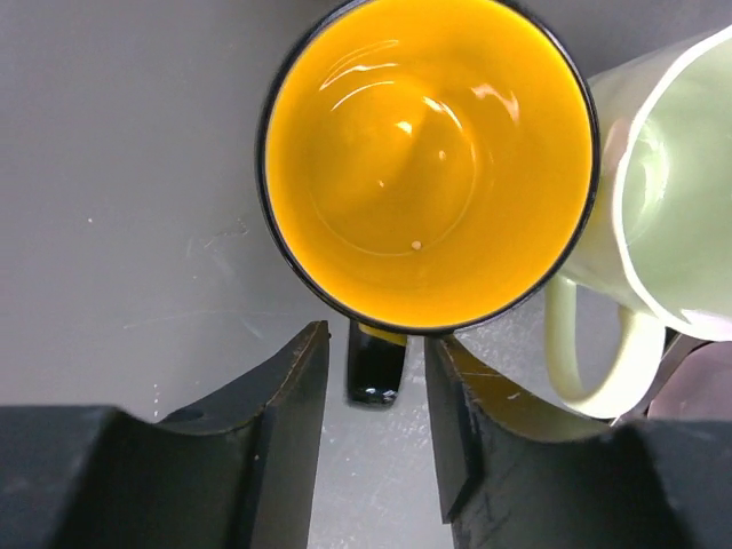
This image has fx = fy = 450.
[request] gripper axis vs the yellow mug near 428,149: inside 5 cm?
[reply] yes
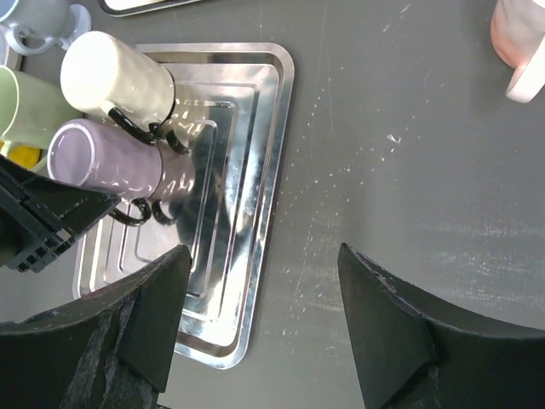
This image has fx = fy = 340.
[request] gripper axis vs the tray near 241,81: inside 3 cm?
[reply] no
